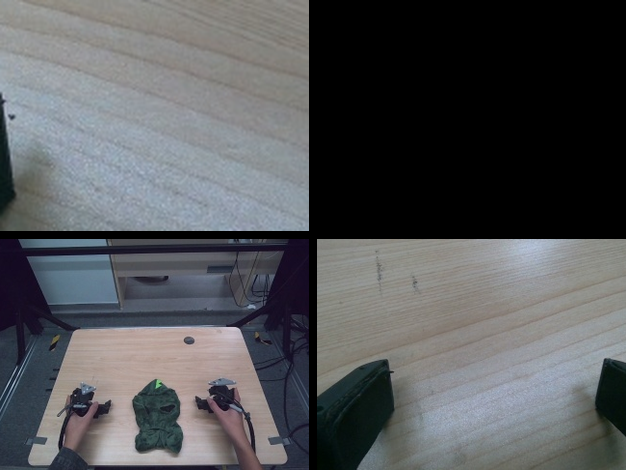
Question: Is the spot at (242, 123) more than 6 centimetres from where the picture was taken? True or false?
Answer: True

Question: need distance the spot at (146, 3) to the spot at (242, 123)
Reply in plain English.
Answer: It comes to 4 centimetres.

Question: does the camera sit more than 20 centimetres from the spot at (121, 221)
True or false?
Answer: False

Question: How far is the spot at (146, 3) from where the picture was taken? Reply in plain English.
Answer: Roughly 11 centimetres.

Question: Is the spot at (226, 66) at less than 30 centimetres from the camera? True or false?
Answer: True

Question: Find the distance between the spot at (176, 123) and the spot at (101, 87). Reply in plain English.
Answer: Roughly 2 centimetres.

Question: distance from the spot at (121, 221) to the spot at (185, 52)? Reply in plain English.
Answer: About 4 centimetres, straight-line.

